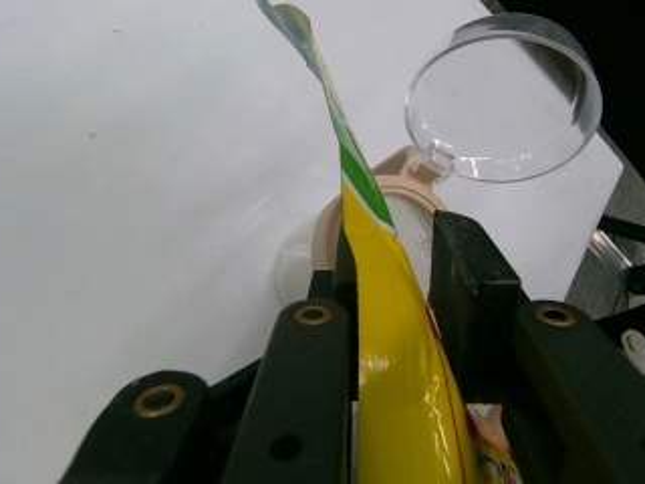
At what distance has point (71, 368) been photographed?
0.235m

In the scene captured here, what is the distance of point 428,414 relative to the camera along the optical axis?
2.80 inches

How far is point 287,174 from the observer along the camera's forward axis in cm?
30.0

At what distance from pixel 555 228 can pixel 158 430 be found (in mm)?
397

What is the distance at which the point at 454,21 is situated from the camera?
38.9 centimetres

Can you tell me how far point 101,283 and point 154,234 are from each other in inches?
1.48

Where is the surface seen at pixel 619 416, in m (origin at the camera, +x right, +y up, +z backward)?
(0.037, -0.022, -0.051)

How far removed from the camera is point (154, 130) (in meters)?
0.276

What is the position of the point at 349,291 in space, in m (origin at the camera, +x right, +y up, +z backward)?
(0.006, -0.010, -0.091)

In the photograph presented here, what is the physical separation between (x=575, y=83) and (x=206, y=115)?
0.215m

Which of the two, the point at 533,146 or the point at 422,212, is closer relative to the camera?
the point at 533,146

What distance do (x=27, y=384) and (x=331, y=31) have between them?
0.299 meters

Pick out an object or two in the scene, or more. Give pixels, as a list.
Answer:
- beige plastic ring [394, 178]
- clear round plastic lid [506, 95]

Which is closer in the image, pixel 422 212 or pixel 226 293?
pixel 422 212

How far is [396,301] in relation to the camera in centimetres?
8.6

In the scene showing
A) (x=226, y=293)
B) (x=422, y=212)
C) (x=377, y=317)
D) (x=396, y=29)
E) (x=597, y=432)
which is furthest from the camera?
(x=396, y=29)

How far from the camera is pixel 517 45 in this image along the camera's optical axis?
165 mm

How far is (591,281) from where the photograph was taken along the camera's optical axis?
4.448 feet
